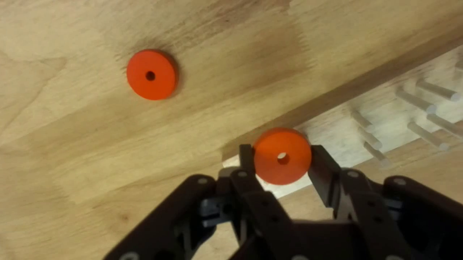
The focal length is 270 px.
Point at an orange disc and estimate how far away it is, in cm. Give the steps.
Position in the image: (282, 145)
Edge pixels: (281, 128), (284, 184)
Size in pixels = sqrt((284 - 281)**2 + (184 - 128)**2) = 56 px
True size ~ 3.6 cm
Depth = focal length * true size / size in pixels = 270 * 3.6 / 56 = 17.4 cm
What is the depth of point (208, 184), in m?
0.12
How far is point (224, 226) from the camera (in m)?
0.26
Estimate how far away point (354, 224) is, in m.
0.09
